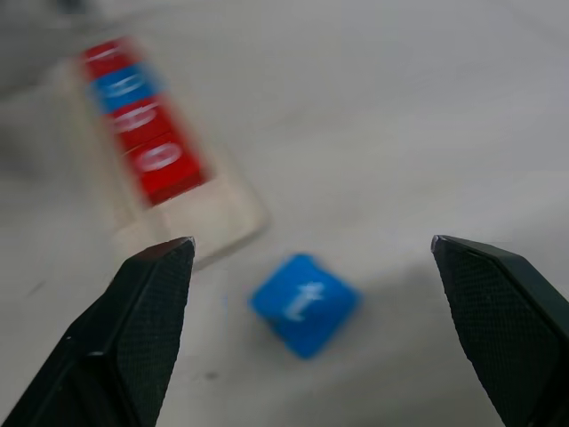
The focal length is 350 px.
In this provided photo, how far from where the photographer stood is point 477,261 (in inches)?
3.09

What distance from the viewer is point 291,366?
0.386 ft

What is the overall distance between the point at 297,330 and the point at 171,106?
13.6cm

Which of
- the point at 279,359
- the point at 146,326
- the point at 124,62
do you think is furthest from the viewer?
the point at 124,62

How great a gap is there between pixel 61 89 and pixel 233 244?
15.4 centimetres

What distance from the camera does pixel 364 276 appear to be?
0.136 m

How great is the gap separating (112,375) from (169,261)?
28 mm

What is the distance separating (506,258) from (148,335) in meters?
0.075

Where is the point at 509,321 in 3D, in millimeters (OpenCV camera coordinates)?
(45, 21, 69)

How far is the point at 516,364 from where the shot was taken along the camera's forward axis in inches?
2.62

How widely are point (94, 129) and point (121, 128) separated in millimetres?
17

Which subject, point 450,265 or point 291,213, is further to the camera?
point 291,213

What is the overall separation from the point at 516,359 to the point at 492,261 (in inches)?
0.76

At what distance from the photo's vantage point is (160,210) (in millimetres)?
158

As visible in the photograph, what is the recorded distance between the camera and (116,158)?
0.176 meters

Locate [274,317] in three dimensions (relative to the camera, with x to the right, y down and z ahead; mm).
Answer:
(-3, 38, 129)

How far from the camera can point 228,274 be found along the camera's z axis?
139mm

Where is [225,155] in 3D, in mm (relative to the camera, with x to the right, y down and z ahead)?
(-27, -28, 174)

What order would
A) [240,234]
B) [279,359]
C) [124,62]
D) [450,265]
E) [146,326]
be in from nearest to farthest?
[146,326] → [450,265] → [279,359] → [240,234] → [124,62]

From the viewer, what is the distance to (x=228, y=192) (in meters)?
0.162

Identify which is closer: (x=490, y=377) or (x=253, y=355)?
(x=490, y=377)

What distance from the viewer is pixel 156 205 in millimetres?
160

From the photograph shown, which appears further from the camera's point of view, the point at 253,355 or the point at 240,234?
the point at 240,234
